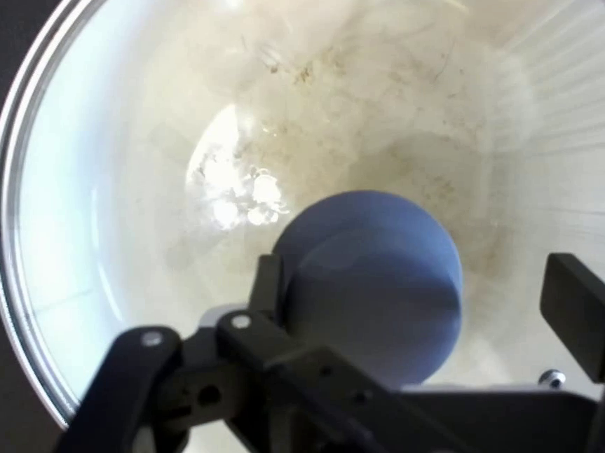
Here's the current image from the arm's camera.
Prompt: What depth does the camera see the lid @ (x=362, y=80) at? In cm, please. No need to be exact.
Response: 25 centimeters

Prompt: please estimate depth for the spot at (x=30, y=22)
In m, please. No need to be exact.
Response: 0.25 meters

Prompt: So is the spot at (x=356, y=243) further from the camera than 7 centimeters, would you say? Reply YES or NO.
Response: YES

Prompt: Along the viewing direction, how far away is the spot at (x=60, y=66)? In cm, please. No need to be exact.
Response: 19 centimeters

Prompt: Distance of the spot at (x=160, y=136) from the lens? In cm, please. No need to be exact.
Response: 25 centimeters

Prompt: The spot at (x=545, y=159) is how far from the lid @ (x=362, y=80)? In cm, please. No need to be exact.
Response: 9 centimeters

